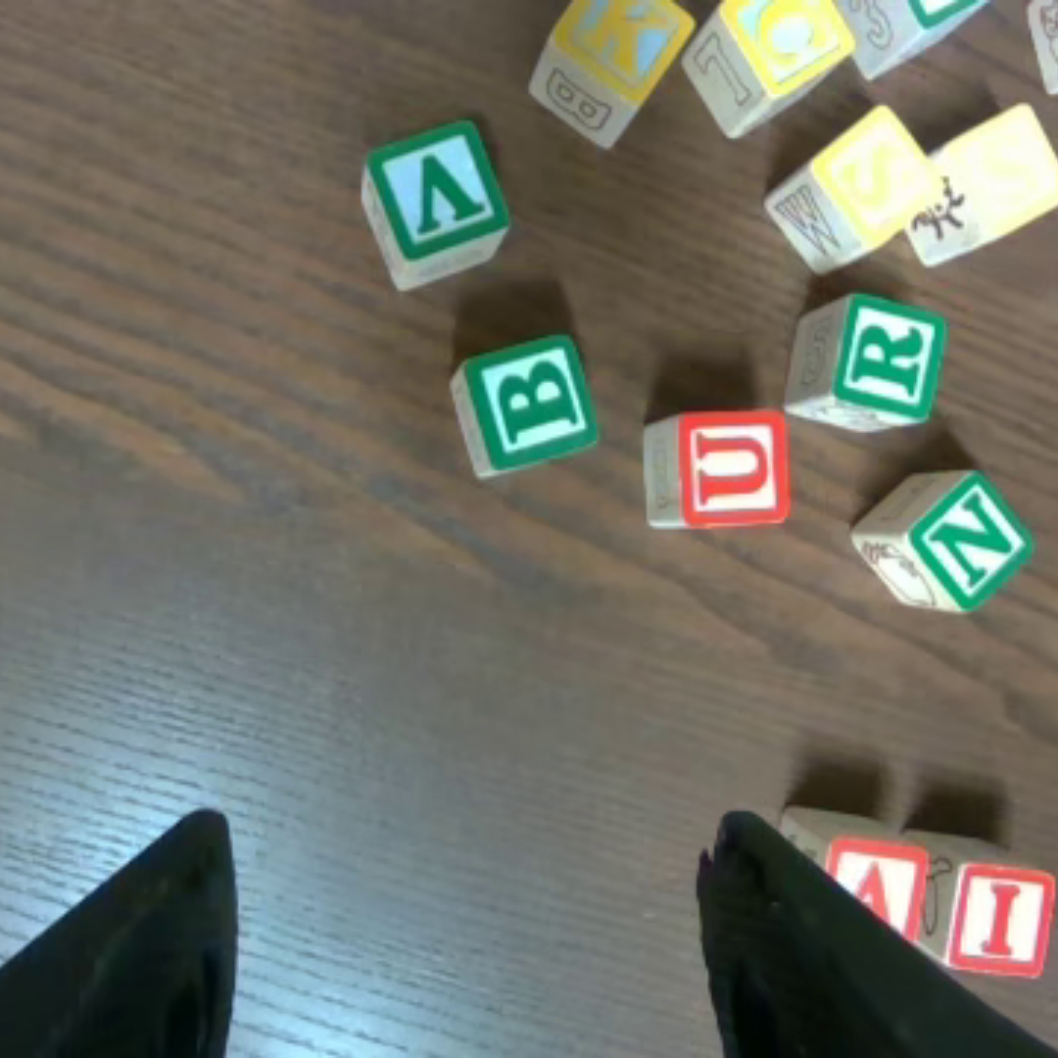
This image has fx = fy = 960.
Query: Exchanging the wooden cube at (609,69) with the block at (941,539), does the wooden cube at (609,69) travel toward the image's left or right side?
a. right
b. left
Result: a
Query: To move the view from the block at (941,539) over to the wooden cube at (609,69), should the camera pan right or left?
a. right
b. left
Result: b
